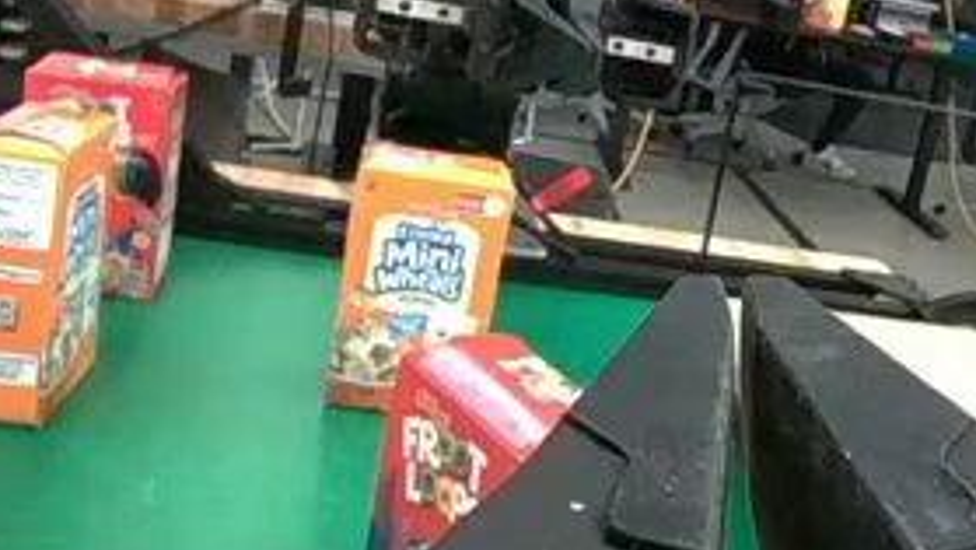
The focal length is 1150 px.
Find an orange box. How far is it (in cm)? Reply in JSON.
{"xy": [29, 155], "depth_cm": 44.1}
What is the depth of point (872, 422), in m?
0.075
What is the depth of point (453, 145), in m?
0.743
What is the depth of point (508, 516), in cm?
6.4
